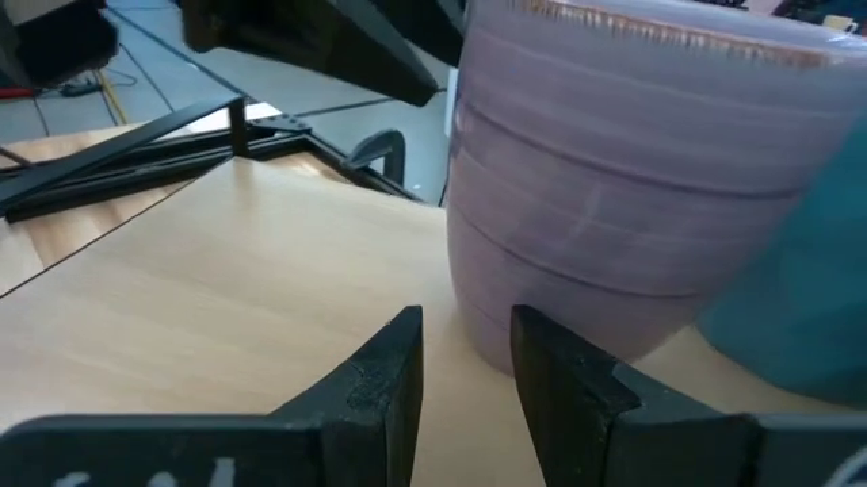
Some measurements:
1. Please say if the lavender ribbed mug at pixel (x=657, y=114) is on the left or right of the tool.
For the lavender ribbed mug at pixel (x=657, y=114), it's right.
